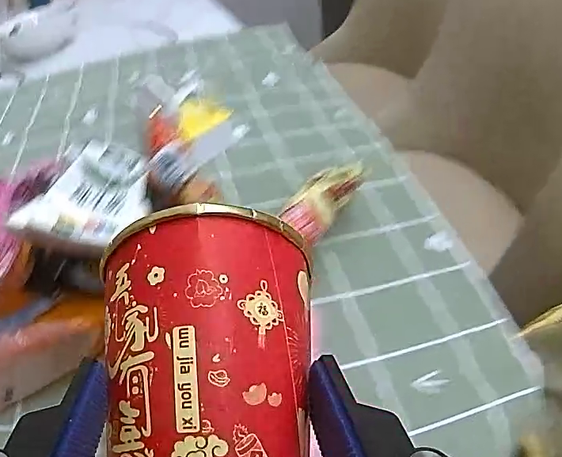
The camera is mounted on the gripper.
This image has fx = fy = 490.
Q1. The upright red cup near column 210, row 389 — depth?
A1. 0.102 m

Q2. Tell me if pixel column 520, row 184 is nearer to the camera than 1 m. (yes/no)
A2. Yes

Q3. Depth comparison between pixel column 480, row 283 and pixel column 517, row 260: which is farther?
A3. Pixel column 517, row 260

